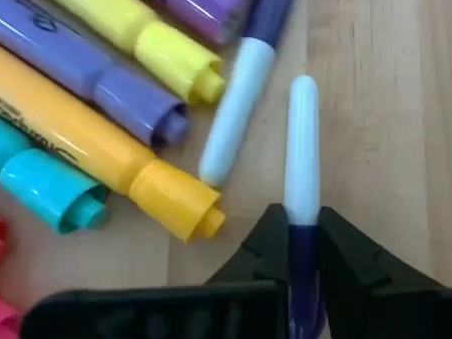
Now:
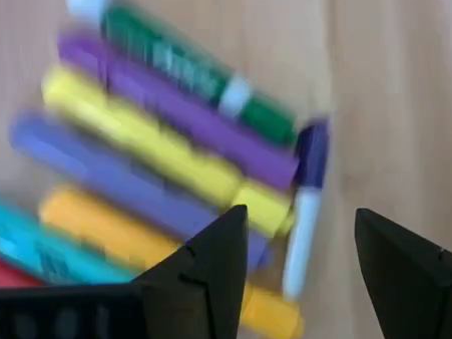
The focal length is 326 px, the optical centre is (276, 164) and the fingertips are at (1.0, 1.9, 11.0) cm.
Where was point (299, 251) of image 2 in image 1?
[229, 128]
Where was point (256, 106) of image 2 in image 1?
out of view
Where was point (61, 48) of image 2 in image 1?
out of view
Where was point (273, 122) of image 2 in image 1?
out of view
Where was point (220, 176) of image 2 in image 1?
[125, 3]
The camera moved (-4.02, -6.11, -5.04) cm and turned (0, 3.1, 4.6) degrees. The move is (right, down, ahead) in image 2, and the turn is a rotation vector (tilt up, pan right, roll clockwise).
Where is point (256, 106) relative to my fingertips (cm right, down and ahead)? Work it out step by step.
Same point in image 1: out of view, so can't triangulate
Estimated depth: about 15.6 cm
Right of the camera = (x - centre x) * depth / focal length = (256 - 276) * 15.6 / 326 = -1.0 cm
Down from the camera = (y - centre y) * depth / focal length = (106 - 164) * 15.6 / 326 = -2.8 cm
From the fingertips = (right, down, depth) - fingertips = (-1.0, -2.8, 15.6) - (1.0, 1.9, 11.0) = (-2.0, -4.7, 4.6) cm
Would closing now pinch that exact spot? no
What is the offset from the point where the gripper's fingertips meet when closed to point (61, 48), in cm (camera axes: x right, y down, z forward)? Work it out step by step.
Same point in image 1: out of view, so can't triangulate
Estimated depth: about 14.5 cm
Right of the camera = (x - centre x) * depth / focal length = (61 - 276) * 14.5 / 326 = -9.6 cm
Down from the camera = (y - centre y) * depth / focal length = (48 - 164) * 14.5 / 326 = -5.2 cm
From the fingertips = (right, down, depth) - fingertips = (-9.6, -5.2, 14.5) - (1.0, 1.9, 11.0) = (-10.6, -7.1, 3.5) cm
Would closing now pinch that exact spot? no
